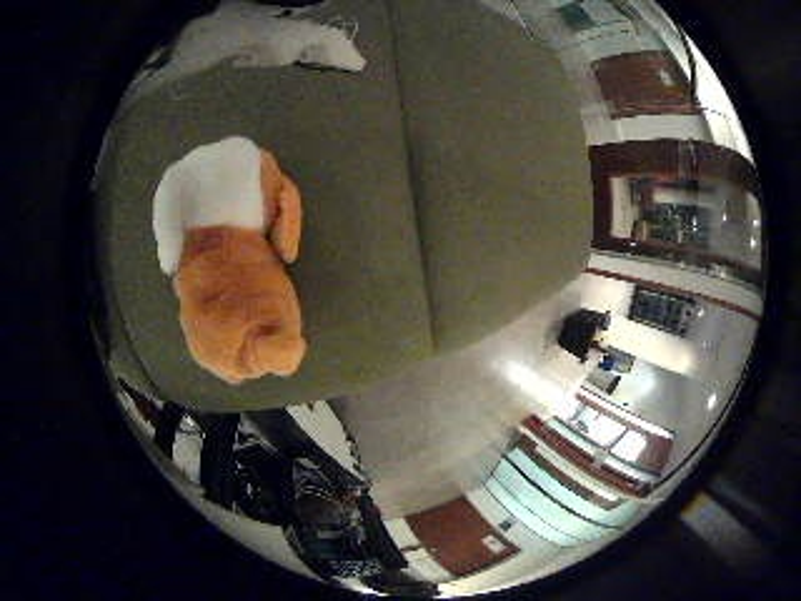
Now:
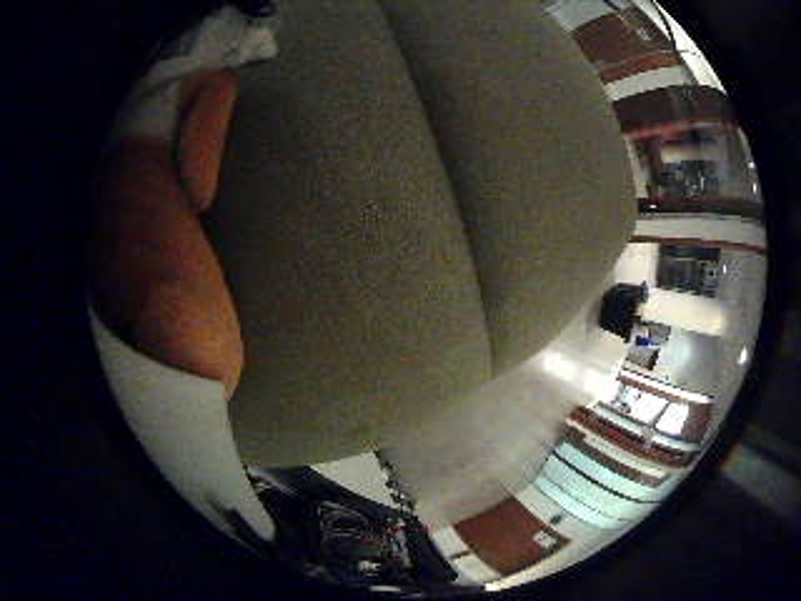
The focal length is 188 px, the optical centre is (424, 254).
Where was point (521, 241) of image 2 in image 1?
[454, 284]
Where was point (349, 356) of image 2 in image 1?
[362, 328]
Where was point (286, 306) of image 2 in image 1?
[339, 304]
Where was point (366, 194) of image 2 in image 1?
[381, 261]
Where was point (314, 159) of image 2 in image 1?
[359, 243]
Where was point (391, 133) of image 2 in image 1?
[395, 232]
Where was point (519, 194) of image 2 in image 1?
[457, 260]
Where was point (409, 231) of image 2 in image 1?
[396, 278]
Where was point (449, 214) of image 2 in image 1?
[416, 270]
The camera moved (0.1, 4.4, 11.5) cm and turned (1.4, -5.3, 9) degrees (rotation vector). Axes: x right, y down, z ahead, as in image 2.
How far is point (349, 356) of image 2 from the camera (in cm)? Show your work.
In image 1: (362, 328)
Lens distortion: too large to triangulate
Depth ≈ 8.2 cm
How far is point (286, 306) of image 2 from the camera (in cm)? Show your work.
In image 1: (339, 304)
Lens distortion: too large to triangulate
Depth ≈ 7.0 cm
